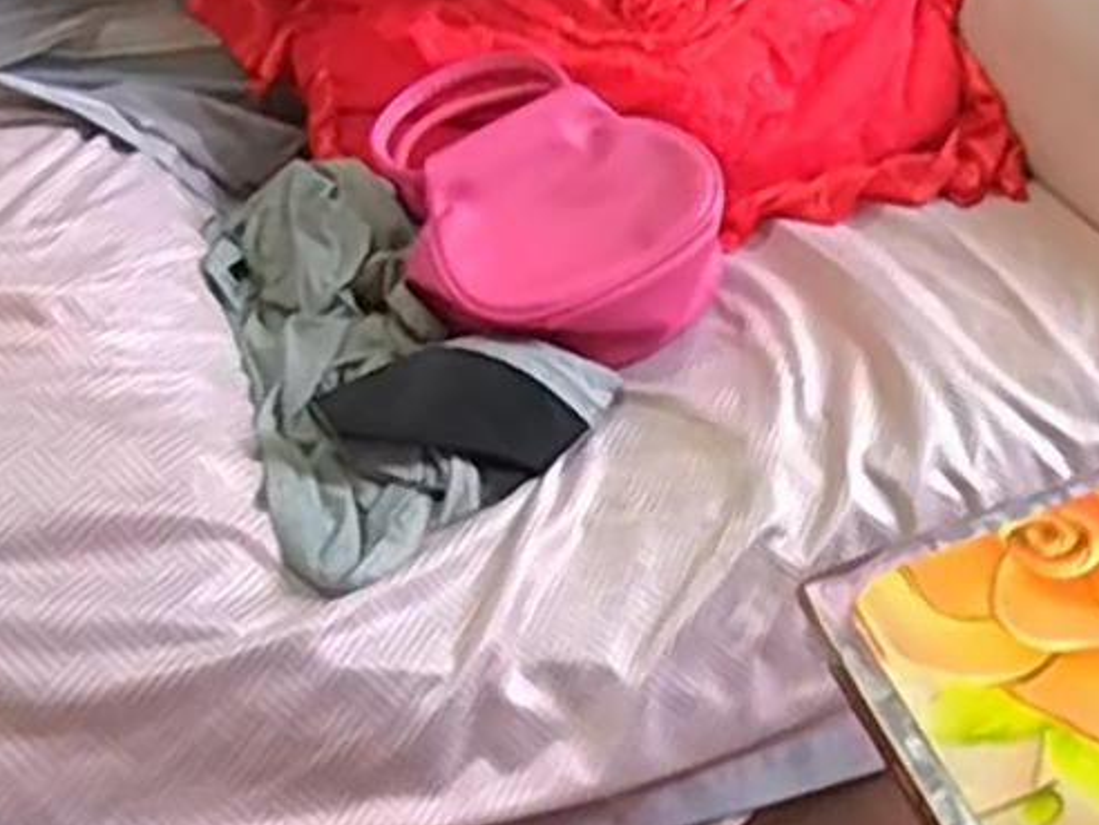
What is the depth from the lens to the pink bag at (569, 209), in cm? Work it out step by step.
Edge pixels: (375, 165), (720, 167)
Physical span parallel to the image plane ≈ 22.8 cm
Span in pixels = √((720 - 375)² + (167 - 165)²) = 345 px
Focal length ≈ 1460 px
Distance from the camera = focal length × physical span / span in pixels = 1460 × 22.8 / 345 = 96.5 cm
